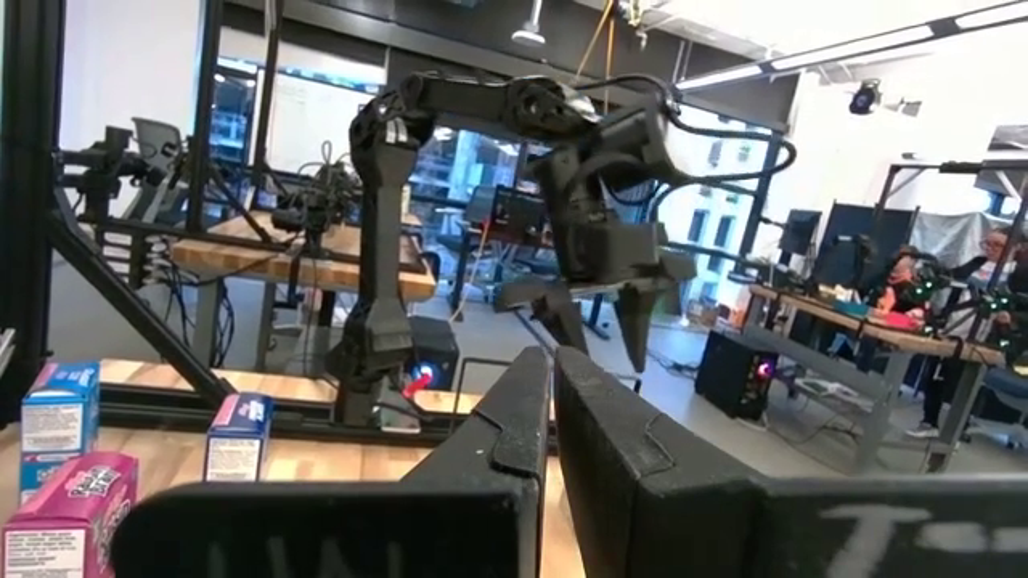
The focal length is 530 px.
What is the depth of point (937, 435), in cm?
299.4
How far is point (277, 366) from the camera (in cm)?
244.9
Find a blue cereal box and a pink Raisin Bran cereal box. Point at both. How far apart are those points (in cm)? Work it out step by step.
Blue cereal box: at (241, 427), depth ≈ 43.6 cm
Pink Raisin Bran cereal box: at (58, 532), depth ≈ 29.9 cm
Offset in the image plane ≈ 4.1 cm
Depth offset = 43.6 - 29.9 = 13.7 cm
Total distance = √(offset in the image plane² + depth offset²) = √(4.1² + 13.7²) = 14.3 cm
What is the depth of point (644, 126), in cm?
42.0
